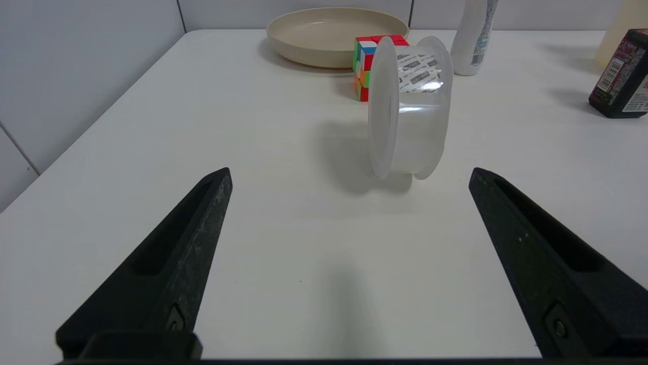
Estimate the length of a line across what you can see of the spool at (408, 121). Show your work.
Actual span ≈ 9.0 cm
Opposite edges: (408, 174), (410, 45)
Span in pixels = √((410 - 408)² + (174 - 45)²) = 129 px
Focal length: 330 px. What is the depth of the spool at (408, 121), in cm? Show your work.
Depth = focal length × actual span / span in pixels = 330 × 9.0 / 129 = 23.0 cm
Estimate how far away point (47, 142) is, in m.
0.303
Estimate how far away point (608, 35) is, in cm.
44.9
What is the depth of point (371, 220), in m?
0.245
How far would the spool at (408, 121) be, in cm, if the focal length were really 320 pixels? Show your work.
Depth = focal length × actual span / span in pixels = 320 × 9.0 / 129 = 22.3 cm
